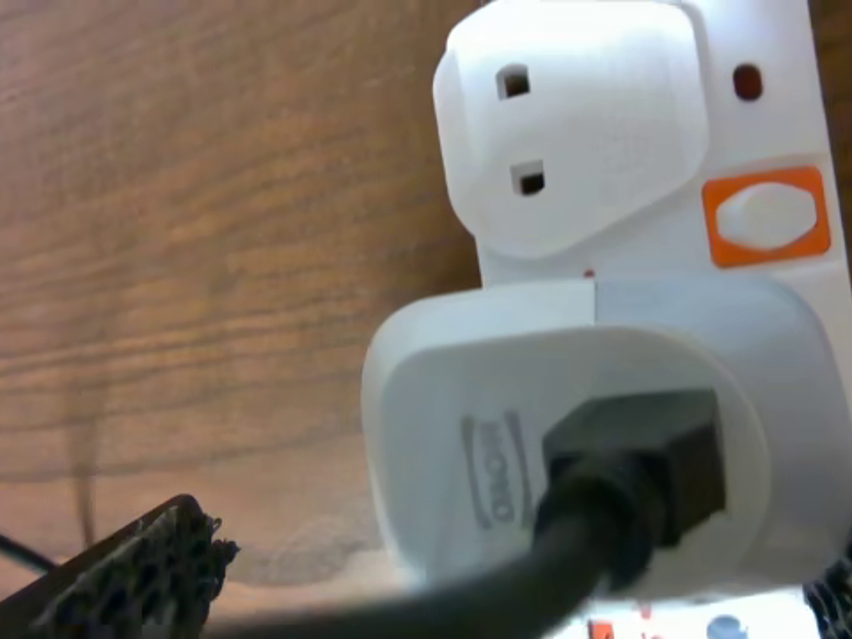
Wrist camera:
Lining the jaws up with the white adapter at 487,384 requires a translation of two millimetres right and twenty-nine millimetres up.
The range from the camera to the orange switch at 767,212 is ninety-nine millimetres.
The camera's distance to the white adapter at 487,384 comes out to eighty millimetres.
